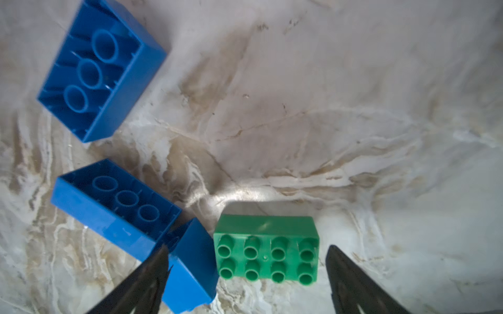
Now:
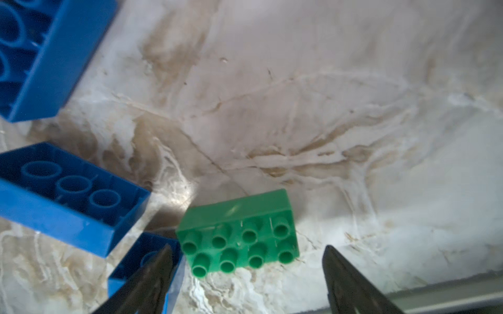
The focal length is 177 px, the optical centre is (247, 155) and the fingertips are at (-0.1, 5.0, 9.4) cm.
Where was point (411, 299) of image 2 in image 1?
out of view
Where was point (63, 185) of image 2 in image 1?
[119, 198]
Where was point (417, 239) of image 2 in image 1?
[426, 266]
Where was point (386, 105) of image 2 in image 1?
[391, 137]
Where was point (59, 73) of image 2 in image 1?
[120, 106]
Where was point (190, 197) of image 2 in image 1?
[211, 208]
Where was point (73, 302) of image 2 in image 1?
[106, 291]
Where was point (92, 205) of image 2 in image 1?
[139, 218]
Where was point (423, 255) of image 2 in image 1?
[433, 283]
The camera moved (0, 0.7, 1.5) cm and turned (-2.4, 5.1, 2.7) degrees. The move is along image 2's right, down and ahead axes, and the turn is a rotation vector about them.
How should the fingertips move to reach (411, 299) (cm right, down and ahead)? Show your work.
In image 1: out of view, so can't triangulate
Depth ≈ 13.0 cm
Right of the camera ≈ 12.1 cm
Down from the camera ≈ 10.0 cm
Offset = (right, down, depth) - fingertips = (12.1, 10.0, 13.0) - (-0.1, 5.0, 9.4) = (12.2, 5.0, 3.6) cm
Would closing now pinch that exact spot? no
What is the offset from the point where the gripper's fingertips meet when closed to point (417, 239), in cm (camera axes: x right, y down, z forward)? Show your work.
In image 1: (426, 266)
Lens distortion: small
Corrected for the turn = (426, 266) rotated by (2.4, -5.1, -2.7) degrees = (397, 240)
Shift in x = 397 - 417 = -20 px
Pixels from centre = 397 - 247 = 150 px
Depth = (focal length × move right - pixels from centre × move ahead) / shift = (177 × 0 - 150 × 1.5) / (-20) = (0 - 225) / (-20) = -225 / (-20) = 11.2 cm
Right of the camera ≈ 10.8 cm
Down from the camera ≈ 5.0 cm
Offset = (right, down, depth) - fingertips = (10.8, 5.0, 11.2) - (-0.1, 5.0, 9.4) = (10.9, 0.0, 1.8) cm
Would closing now pinch that exact spot? no
